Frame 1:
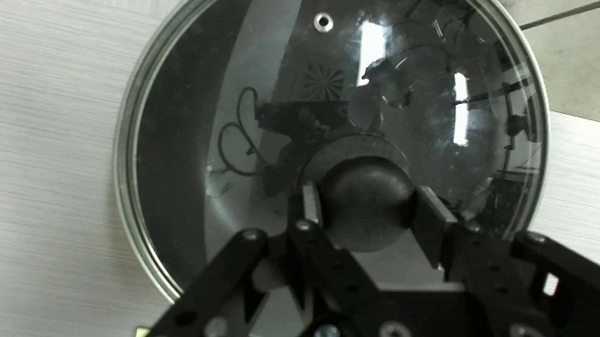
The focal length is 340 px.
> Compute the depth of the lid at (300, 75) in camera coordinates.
209 mm.
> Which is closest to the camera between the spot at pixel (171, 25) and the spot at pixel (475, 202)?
The spot at pixel (171, 25).
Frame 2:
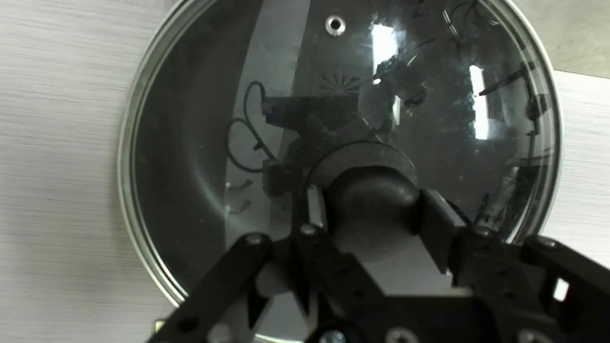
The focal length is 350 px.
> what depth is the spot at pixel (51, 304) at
326 mm.
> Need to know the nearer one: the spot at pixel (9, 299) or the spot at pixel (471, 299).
The spot at pixel (471, 299).
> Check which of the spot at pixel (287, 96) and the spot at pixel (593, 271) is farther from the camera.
The spot at pixel (287, 96).
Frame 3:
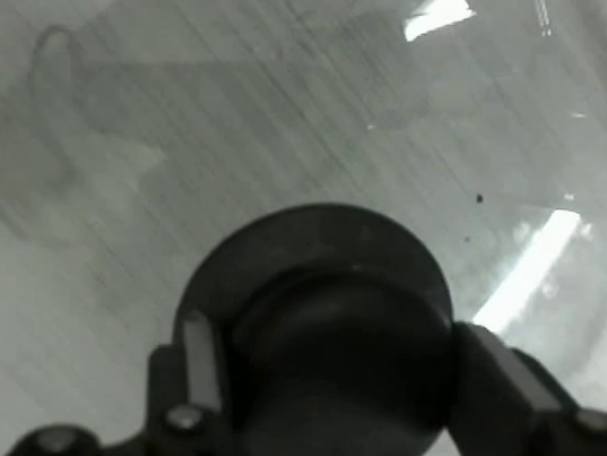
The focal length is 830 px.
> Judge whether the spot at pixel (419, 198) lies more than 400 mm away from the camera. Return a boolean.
False
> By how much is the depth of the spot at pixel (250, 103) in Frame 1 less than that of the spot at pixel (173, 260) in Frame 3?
37 mm.
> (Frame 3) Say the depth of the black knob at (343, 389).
157 mm.
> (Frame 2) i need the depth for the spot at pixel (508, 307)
83 mm.
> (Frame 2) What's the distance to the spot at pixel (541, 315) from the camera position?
80 mm.
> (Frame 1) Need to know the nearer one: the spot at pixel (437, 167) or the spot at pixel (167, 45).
The spot at pixel (167, 45).
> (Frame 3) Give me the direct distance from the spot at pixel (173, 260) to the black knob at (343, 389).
105 mm.
